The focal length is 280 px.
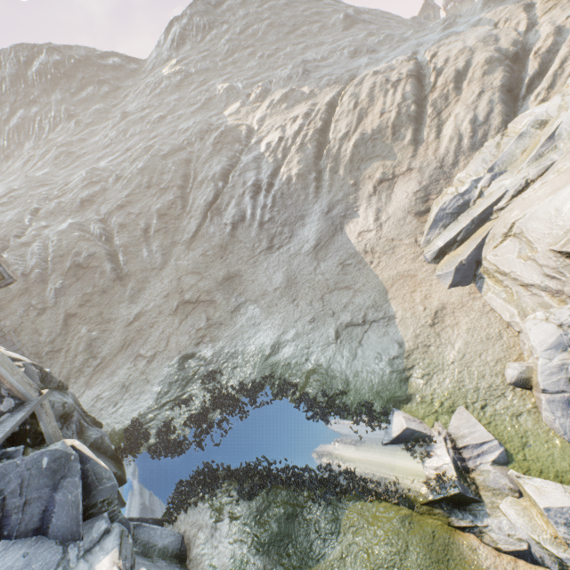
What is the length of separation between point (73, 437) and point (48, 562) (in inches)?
228

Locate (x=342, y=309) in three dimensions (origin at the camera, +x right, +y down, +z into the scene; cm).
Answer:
(345, 147, 1712)

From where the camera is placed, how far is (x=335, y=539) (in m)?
8.30

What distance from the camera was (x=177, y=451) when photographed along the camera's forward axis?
13250 millimetres

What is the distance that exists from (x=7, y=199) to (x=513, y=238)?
199ft

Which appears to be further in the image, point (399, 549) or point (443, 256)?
point (443, 256)

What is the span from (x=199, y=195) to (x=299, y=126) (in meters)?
14.5

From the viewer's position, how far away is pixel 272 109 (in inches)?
1612

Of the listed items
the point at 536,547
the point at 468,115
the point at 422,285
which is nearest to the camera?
the point at 536,547

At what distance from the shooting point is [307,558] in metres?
8.12

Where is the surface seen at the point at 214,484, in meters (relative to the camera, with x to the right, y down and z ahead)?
(-2.80, 7.90, 11.27)

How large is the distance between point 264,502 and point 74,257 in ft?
92.6

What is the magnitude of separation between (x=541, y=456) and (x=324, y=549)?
7055mm

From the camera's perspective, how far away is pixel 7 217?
123ft

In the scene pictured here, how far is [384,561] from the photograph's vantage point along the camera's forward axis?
736cm

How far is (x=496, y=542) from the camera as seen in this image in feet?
24.3

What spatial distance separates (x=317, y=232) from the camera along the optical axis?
22.9 metres

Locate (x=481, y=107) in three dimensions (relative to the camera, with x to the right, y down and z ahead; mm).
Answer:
(14772, -13365, 21438)

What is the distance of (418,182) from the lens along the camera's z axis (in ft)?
69.7

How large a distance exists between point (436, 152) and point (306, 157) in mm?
12048

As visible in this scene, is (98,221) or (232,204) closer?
(232,204)

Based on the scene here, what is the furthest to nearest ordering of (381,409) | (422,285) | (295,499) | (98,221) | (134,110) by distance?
(134,110)
(98,221)
(422,285)
(381,409)
(295,499)
